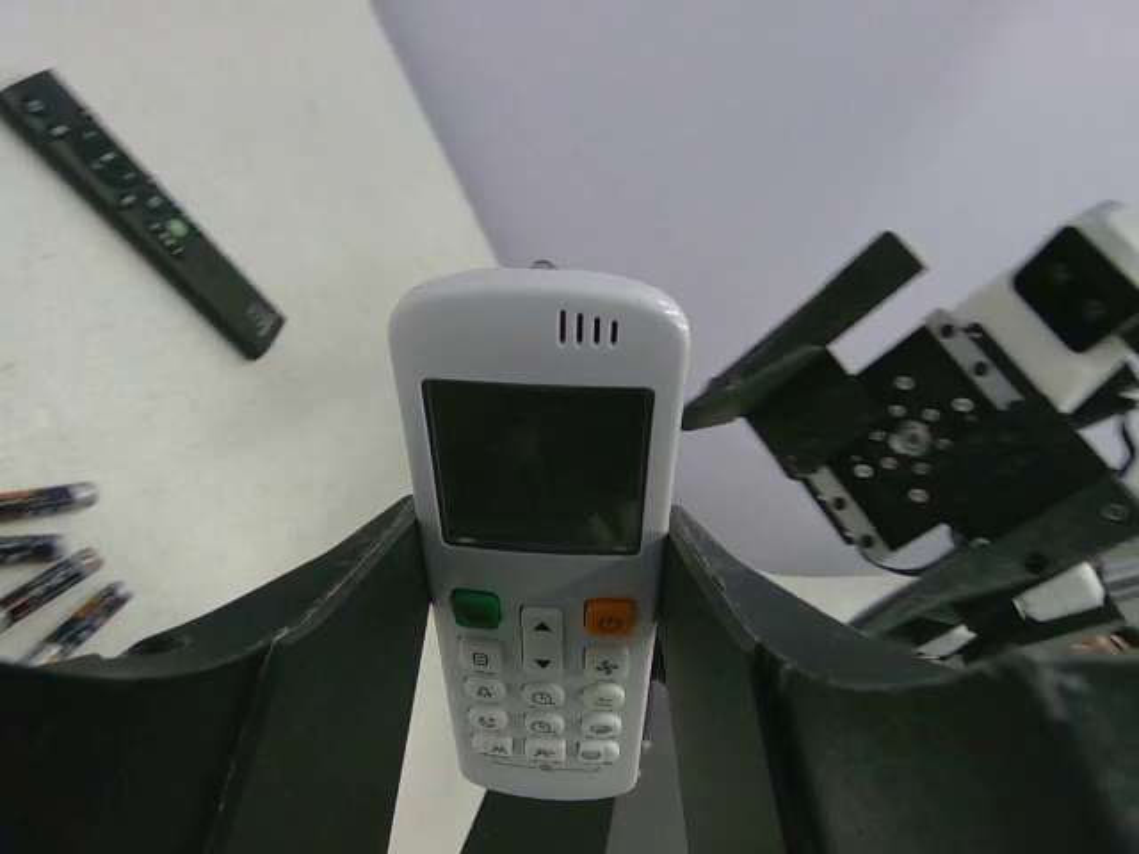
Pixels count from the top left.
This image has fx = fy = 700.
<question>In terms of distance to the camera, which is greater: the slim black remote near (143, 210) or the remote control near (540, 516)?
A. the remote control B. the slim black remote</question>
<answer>B.</answer>
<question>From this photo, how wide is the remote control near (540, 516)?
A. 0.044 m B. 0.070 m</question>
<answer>A.</answer>
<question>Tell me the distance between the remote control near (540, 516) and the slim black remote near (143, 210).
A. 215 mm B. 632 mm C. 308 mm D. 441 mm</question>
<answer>C.</answer>
